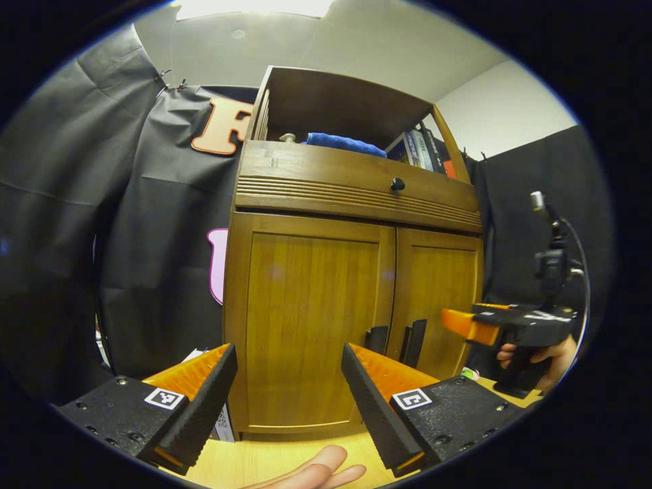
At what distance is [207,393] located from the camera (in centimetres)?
7.0

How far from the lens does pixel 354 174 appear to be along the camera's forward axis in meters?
0.36

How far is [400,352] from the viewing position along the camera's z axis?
1.119 feet

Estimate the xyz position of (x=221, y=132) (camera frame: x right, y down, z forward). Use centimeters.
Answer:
(-35.7, -46.8, 62.4)

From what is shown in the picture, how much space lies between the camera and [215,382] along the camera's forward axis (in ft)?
0.28

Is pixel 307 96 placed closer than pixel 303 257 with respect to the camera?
No

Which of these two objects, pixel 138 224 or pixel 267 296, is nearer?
pixel 267 296

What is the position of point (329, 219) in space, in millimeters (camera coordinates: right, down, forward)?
(5, -45, 336)

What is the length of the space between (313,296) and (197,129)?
75.1cm

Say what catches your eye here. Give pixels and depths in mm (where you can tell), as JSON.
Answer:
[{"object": "single round knob", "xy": [396, 184], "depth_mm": 360}, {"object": "blue cloth", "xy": [343, 143], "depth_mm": 389}, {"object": "wooden bench", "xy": [265, 458]}, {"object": "shoe cabinet", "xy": [332, 271], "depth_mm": 324}]

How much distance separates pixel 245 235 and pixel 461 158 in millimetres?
597

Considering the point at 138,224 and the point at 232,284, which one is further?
the point at 138,224

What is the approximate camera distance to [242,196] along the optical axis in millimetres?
299

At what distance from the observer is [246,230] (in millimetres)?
293

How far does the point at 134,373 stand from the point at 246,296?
2.002 ft

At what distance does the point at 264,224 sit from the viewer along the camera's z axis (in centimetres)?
30.1

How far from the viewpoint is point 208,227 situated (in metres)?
0.60

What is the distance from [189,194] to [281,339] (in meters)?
0.55
